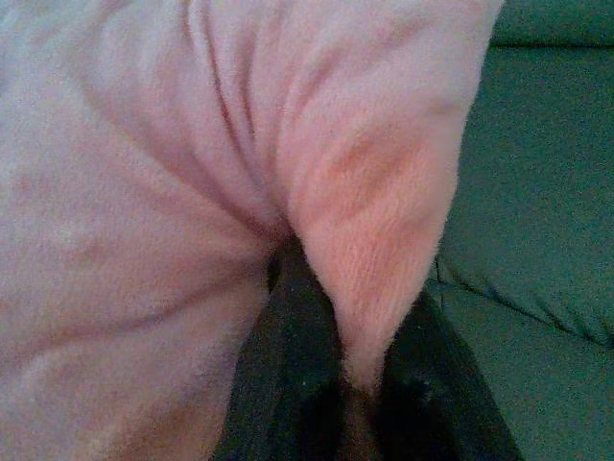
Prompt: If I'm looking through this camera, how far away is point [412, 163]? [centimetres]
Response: approx. 6 centimetres

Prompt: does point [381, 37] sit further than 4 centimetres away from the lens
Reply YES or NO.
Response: YES

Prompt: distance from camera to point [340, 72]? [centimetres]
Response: approx. 7 centimetres

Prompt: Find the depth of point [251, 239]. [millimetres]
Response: approx. 94 millimetres

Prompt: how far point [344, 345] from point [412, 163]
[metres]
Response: approx. 0.03 metres

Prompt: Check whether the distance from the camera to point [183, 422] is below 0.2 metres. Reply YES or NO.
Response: YES

